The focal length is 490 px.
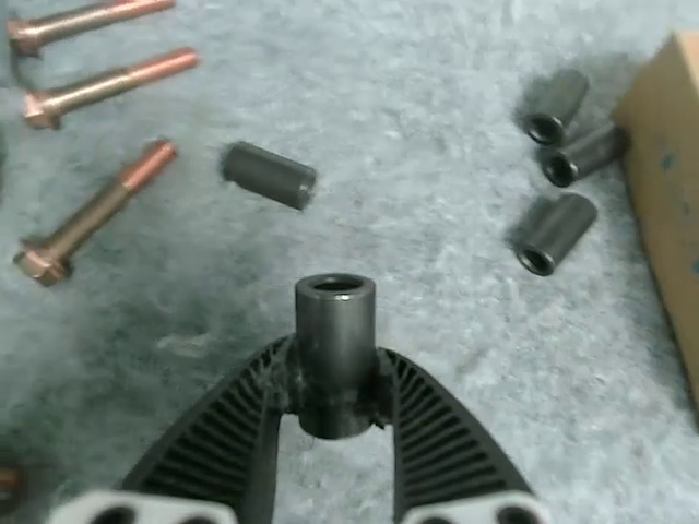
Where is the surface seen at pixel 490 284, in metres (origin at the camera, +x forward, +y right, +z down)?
(0.198, 0.052, 0.009)

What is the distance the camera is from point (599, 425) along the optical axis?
17.8cm

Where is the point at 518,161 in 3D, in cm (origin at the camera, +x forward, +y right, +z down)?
(22.6, 7.1, -4.6)

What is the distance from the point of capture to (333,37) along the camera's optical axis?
0.24 meters

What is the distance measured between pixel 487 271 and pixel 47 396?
0.17 metres

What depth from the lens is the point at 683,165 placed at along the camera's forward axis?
19.1 centimetres

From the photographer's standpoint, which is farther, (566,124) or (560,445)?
(566,124)

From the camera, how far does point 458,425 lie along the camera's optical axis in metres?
0.10

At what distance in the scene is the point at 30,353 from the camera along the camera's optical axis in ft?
0.56

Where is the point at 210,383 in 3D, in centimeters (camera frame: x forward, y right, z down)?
(17.1, -5.2, 4.2)

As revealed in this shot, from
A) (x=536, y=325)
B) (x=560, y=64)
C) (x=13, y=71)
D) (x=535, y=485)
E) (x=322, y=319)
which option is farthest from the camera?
(x=560, y=64)

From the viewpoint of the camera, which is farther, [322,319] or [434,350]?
[434,350]

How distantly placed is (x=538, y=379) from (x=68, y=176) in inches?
7.88

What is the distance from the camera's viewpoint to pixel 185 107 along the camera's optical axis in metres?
0.22

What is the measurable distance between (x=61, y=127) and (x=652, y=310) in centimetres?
25.6

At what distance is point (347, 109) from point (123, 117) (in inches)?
3.83

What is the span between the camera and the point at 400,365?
0.386 feet

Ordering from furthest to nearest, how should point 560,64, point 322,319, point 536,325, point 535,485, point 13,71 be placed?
point 560,64 > point 13,71 > point 536,325 > point 535,485 > point 322,319

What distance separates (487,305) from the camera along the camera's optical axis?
0.634ft

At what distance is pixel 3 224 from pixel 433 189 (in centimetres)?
17.0

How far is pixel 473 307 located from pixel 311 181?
82 millimetres

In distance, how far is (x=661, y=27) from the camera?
275mm

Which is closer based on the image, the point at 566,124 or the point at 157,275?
the point at 157,275
